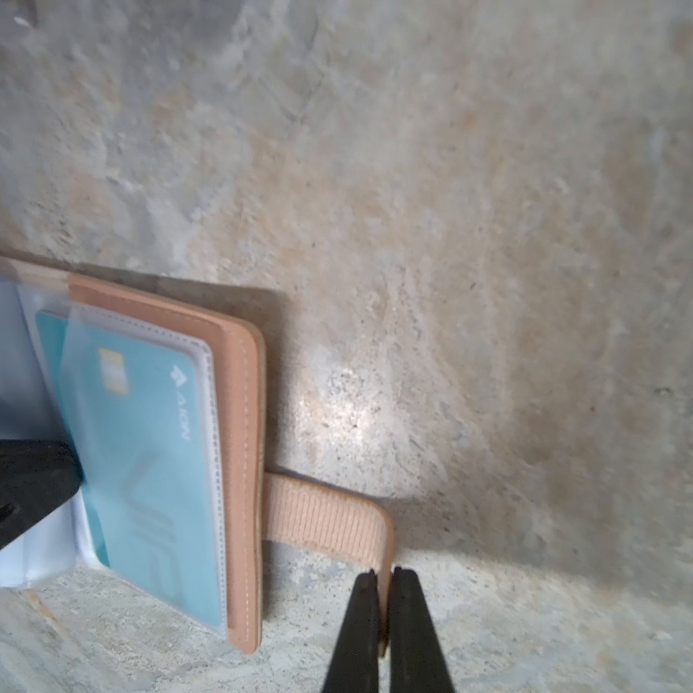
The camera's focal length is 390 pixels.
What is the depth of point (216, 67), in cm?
7.8
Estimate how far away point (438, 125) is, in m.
0.072
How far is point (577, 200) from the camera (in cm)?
7.1
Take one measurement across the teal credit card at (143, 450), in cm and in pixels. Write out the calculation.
Physical size ≈ 9.4 cm
Edges: (112, 331), (185, 612)
Size in the image = √((185 - 112)² + (612 - 331)²) = 290 px
